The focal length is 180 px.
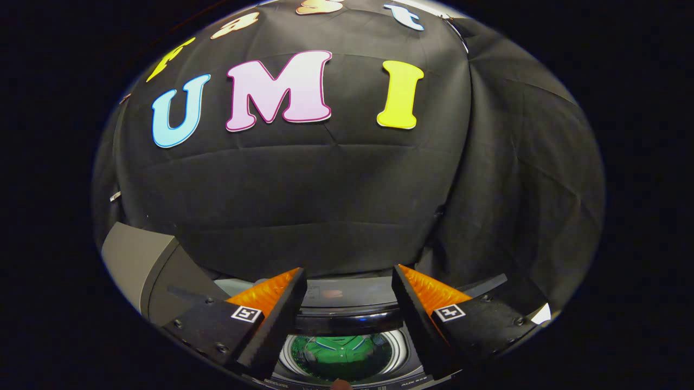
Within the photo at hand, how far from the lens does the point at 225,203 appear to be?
573 millimetres

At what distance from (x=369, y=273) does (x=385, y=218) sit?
0.586 metres

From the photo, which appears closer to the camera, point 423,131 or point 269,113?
point 269,113

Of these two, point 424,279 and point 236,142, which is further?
point 236,142

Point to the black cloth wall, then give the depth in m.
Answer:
[336, 206], 0.692 m

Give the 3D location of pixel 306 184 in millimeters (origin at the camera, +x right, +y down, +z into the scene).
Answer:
(-164, -56, 615)

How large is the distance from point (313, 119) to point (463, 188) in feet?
2.328

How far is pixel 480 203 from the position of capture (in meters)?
0.607

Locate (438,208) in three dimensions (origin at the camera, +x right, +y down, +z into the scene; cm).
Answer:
(44.0, 6.1, 81.4)

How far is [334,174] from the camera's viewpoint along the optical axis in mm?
616

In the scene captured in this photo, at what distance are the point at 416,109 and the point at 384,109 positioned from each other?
128mm

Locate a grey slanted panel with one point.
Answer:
(135, 260)

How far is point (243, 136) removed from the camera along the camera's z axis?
0.464m

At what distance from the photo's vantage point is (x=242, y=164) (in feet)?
1.690

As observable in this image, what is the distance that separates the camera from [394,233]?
2.781ft

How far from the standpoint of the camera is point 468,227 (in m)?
0.681

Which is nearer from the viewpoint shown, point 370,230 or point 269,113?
point 269,113

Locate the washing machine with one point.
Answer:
(347, 298)

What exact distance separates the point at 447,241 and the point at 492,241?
11.38 inches

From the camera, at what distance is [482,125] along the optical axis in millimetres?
508
